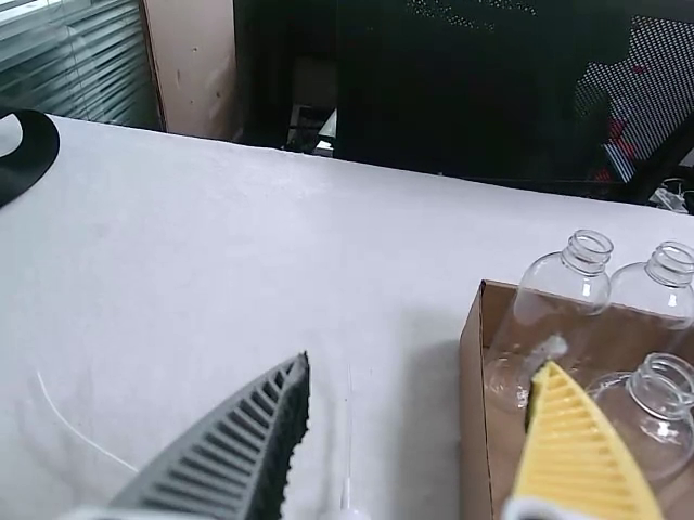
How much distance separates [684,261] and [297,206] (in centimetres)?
33.4

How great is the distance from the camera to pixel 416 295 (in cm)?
41.6

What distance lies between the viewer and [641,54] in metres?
0.61

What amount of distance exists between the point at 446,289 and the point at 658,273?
0.17 meters

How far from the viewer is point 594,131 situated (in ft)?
2.21

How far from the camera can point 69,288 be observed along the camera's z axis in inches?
15.22

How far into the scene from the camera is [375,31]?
2.010 ft

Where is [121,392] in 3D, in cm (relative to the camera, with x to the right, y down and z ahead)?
(-14.6, 8.4, 31.9)

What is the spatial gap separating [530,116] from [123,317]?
0.56 m

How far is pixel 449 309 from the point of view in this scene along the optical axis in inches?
15.95

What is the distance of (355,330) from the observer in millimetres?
379

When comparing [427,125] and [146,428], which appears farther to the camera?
[427,125]

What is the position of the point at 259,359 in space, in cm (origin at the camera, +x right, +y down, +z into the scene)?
(-6.2, 6.8, 34.9)

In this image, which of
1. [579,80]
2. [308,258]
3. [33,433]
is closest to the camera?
[33,433]

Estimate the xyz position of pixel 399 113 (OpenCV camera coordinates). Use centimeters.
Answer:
(7.4, -20.9, 68.2)

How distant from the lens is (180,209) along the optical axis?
482 mm

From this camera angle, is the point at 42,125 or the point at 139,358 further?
the point at 42,125

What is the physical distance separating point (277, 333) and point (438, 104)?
1.425 ft

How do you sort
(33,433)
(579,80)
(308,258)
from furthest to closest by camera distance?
(579,80), (308,258), (33,433)

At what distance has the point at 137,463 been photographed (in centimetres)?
28.4

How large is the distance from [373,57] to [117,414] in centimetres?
52.0

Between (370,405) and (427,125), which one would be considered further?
(427,125)

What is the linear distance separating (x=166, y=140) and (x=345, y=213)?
252 millimetres
